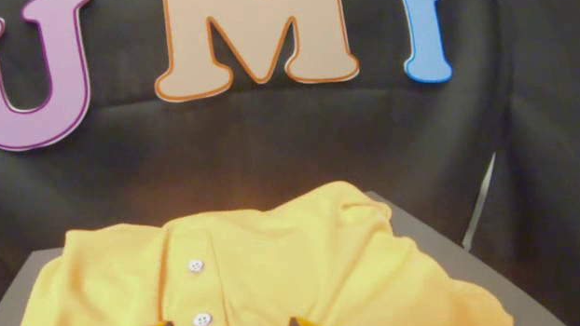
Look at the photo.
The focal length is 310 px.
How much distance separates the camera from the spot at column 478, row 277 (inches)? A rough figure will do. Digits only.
7

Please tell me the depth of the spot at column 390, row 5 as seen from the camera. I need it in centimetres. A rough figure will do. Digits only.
47

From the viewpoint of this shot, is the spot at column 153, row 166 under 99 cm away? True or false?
True.

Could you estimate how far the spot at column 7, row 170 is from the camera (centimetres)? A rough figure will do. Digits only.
36

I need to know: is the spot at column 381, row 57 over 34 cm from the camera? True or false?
True.

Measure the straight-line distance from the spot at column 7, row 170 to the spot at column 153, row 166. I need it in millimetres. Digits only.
274

